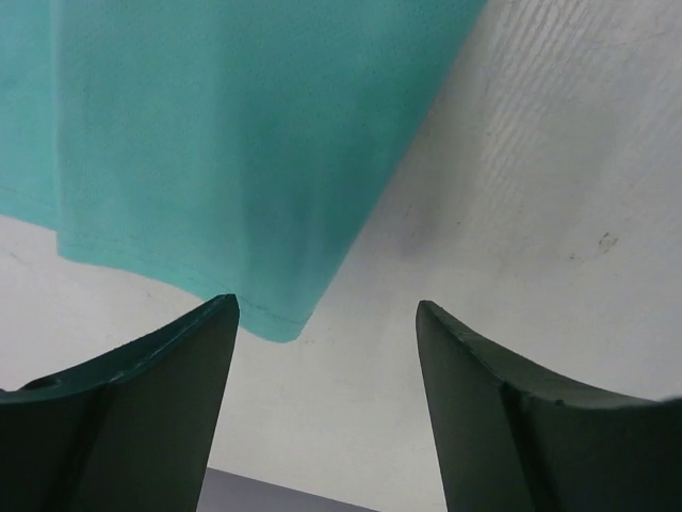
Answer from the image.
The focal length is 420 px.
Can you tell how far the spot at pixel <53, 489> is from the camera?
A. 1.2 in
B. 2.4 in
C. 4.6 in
B. 2.4 in
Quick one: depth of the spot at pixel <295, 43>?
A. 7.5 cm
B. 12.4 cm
B. 12.4 cm
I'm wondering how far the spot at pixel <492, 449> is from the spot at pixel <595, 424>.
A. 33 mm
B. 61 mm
A. 33 mm
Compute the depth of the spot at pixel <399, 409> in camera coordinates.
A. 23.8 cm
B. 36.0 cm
A. 23.8 cm
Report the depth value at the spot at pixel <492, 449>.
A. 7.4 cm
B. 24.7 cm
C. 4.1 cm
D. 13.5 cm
A. 7.4 cm
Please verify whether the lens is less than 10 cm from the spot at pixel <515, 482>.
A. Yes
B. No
A. Yes
